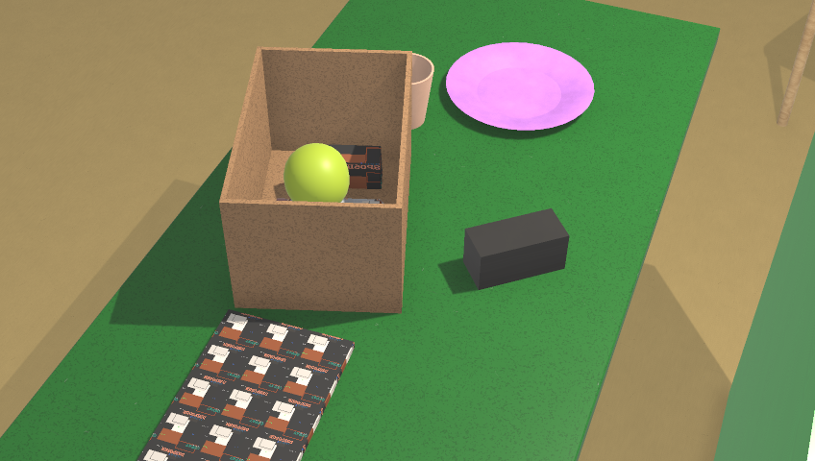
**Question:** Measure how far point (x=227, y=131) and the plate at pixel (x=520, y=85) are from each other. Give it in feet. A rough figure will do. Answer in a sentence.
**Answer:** It comes to 5 feet.

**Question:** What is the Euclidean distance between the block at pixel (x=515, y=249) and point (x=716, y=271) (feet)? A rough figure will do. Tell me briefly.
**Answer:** Looks like 5 feet.

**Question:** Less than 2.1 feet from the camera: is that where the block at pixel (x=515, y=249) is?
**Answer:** Nope

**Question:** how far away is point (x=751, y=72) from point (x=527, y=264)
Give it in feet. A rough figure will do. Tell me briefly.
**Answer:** Close to 7 feet.

